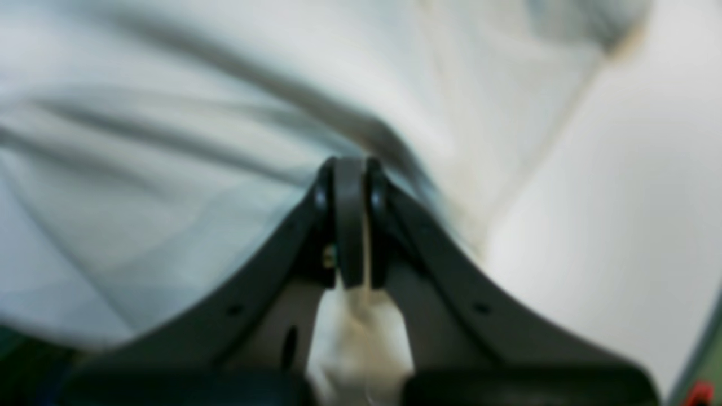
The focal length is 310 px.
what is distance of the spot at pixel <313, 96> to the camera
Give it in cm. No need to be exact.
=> 11 centimeters.
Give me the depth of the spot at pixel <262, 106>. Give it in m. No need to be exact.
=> 0.12 meters.
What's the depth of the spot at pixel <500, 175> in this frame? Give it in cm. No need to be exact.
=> 13 centimeters.
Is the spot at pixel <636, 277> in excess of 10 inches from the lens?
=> No.
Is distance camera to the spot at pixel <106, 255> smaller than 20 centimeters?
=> Yes.
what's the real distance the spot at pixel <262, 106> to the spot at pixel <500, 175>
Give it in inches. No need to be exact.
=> 4 inches.
